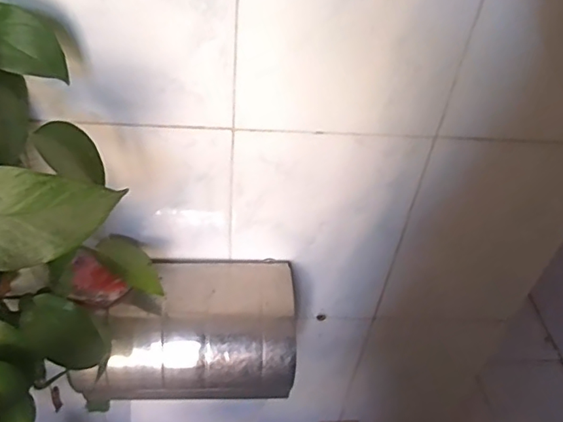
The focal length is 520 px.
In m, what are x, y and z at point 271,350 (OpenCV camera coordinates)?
(-0.011, 0.151, 0.570)

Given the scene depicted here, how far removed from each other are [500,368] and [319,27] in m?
1.336

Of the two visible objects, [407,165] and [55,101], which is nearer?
[55,101]

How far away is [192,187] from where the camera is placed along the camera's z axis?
541 mm

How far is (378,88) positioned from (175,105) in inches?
7.34

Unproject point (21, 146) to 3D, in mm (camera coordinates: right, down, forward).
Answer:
(-192, -48, 387)

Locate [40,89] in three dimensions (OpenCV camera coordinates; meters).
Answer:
(-0.213, -0.107, 0.462)

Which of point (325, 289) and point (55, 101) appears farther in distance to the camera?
point (325, 289)

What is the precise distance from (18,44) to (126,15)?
85 millimetres

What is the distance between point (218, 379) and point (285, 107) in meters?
0.305

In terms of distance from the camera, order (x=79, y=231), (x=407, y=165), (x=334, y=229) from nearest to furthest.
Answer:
(x=79, y=231) < (x=407, y=165) < (x=334, y=229)

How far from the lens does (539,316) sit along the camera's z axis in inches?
70.70

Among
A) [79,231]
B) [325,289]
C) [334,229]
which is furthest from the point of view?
[325,289]

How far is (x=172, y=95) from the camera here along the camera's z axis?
472 millimetres

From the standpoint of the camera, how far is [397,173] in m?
0.548

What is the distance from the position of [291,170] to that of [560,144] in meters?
0.278

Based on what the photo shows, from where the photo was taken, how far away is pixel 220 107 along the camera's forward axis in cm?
48.4

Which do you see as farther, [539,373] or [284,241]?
[539,373]

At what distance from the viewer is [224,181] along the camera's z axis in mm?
541

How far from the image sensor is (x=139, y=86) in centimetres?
46.3

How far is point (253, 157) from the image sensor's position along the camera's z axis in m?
0.525

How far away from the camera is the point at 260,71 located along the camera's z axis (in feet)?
1.519

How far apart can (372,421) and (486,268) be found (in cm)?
36.5
